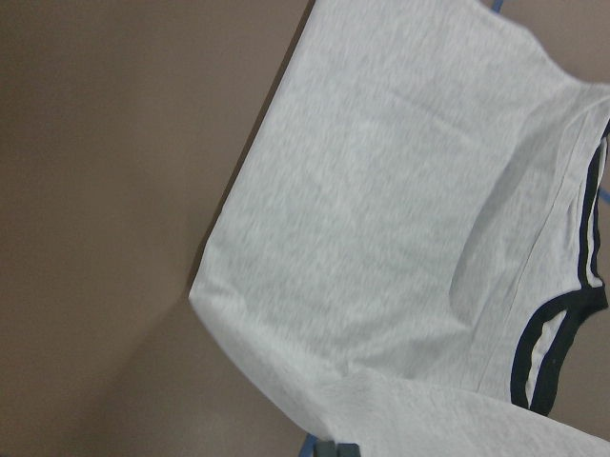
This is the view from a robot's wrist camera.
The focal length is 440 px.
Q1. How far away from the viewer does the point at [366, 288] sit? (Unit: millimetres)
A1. Maybe 372 millimetres.

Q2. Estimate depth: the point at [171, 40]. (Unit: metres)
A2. Its depth is about 0.307 metres.

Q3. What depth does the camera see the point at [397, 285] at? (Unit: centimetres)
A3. Around 38.3 centimetres.

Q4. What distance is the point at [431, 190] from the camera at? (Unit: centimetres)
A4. Maybe 39.1 centimetres.

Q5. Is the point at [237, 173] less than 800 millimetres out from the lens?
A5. yes

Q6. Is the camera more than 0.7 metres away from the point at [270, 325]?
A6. no

